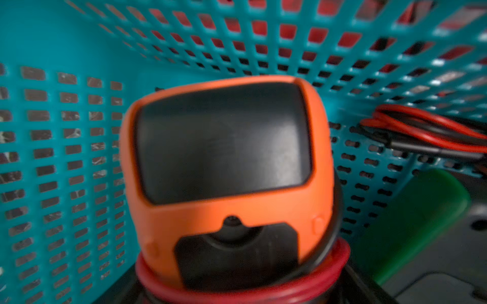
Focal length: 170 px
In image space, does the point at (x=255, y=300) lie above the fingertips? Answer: no
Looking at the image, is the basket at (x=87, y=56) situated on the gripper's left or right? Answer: left
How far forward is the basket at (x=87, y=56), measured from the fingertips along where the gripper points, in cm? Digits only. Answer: 4.9
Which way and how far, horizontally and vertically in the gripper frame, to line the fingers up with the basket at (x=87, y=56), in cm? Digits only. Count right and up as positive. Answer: (-9.1, 9.0)
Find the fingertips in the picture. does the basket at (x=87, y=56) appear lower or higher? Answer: higher
